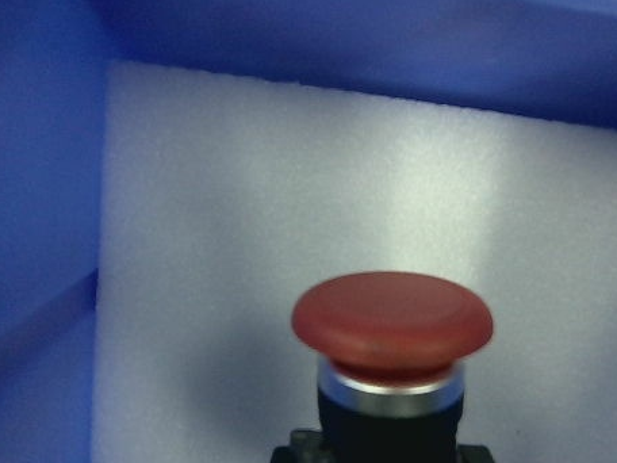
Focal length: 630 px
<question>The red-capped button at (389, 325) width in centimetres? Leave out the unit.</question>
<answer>4.3</answer>
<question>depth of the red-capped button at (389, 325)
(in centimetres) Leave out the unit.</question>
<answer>12.8</answer>
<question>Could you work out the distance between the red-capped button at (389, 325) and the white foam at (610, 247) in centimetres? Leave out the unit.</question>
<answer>7.1</answer>
